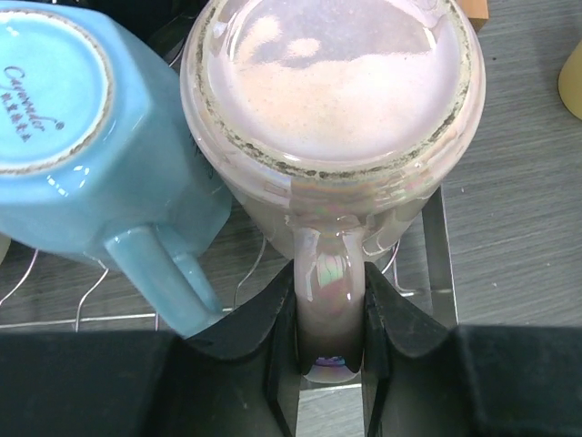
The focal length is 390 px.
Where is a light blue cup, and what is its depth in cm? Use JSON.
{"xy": [85, 177], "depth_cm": 10.4}
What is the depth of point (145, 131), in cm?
11.1
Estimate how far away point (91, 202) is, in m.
0.109
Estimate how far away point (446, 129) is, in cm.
10.2
